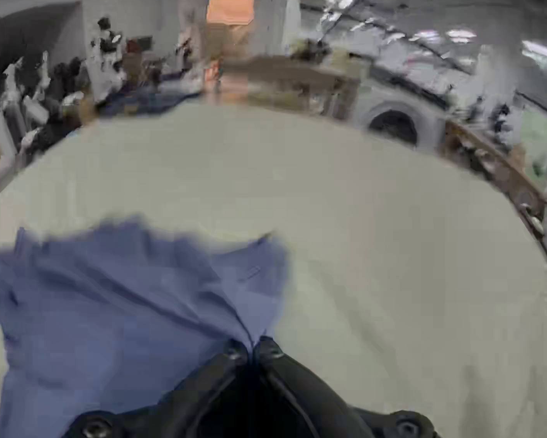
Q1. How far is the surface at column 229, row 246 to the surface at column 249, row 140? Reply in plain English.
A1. Somewhere around 342 millimeters.

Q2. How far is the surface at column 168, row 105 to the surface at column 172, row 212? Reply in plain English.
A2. Somewhere around 553 millimeters.

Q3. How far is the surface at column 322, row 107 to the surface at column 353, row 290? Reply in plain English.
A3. Somewhere around 1474 millimeters.

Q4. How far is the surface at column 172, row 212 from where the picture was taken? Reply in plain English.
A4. About 297 millimeters from the camera.

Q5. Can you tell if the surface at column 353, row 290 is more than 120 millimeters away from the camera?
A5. yes

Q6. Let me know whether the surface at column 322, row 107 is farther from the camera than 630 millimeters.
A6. yes

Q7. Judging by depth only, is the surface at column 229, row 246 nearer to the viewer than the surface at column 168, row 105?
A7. yes

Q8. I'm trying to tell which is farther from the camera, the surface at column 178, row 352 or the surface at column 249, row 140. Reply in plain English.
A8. I think the surface at column 249, row 140.

